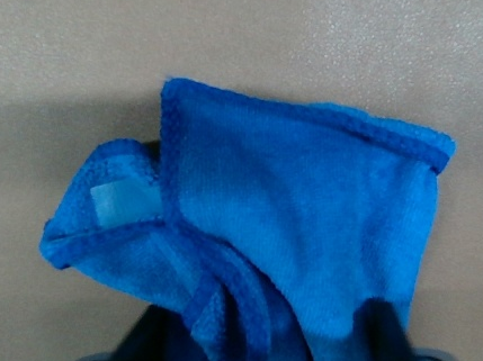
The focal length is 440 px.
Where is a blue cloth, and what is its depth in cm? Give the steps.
Position in the image: (280, 215)
Edges: (54, 217), (407, 309)
Size in the image = √((407 − 54)² + (309 − 217)²) = 365 px
True size ≈ 10.8 cm
Distance from the camera = focal length × true size ÷ size in the image = 440 × 10.8 ÷ 365 = 13.0 cm
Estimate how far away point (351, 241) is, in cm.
12.9
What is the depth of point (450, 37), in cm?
13.9
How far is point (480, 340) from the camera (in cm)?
15.6
